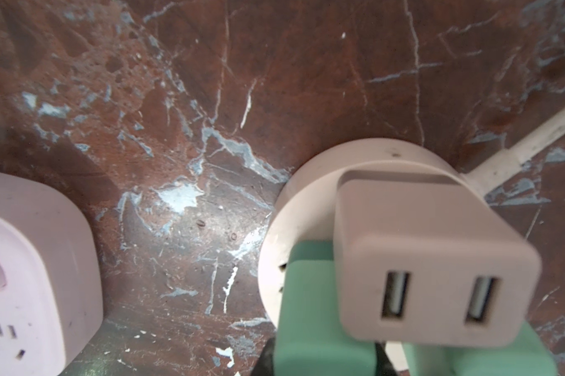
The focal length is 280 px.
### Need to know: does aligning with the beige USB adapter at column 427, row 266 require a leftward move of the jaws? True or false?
False.

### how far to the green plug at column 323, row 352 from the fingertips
1.2 in.

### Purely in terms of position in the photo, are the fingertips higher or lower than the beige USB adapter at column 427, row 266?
Lower.

